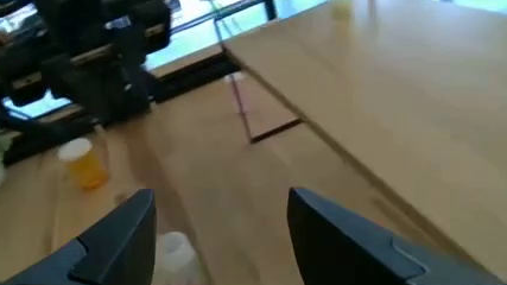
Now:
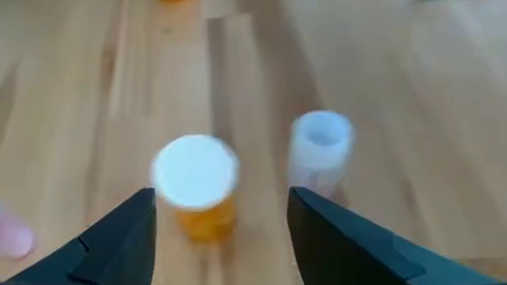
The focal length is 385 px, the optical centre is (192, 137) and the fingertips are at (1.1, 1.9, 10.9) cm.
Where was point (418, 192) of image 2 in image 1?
[261, 272]
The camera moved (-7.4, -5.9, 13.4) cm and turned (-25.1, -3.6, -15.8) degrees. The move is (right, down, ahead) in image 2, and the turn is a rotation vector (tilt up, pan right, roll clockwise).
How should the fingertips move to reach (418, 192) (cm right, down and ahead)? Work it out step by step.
In image 1: (261, 272)
Lens distortion: small
Corrected for the turn = (261, 272) rotated by (25.1, 3.6, 15.8) degrees = (266, 117)
Parallax in x = 266 - 418 = -152 px
Pixels from centre = 266 - 192 = 74 px
Depth = (focal length × move right - pixels from centre × move ahead) / parallax = (385 × (-7.4) - 74 × 13.4) / (-152) = (-2849 - 991.6) / (-152) = -3840.6 / (-152) = 25.3 cm
Right of the camera ≈ 15.0 cm
Down from the camera ≈ 3.7 cm
Offset = (right, down, depth) - fingertips = (15.0, 3.7, 25.3) - (1.1, 1.9, 10.9) = (13.9, 1.8, 14.4) cm
Is that point where the fingertips would close? no
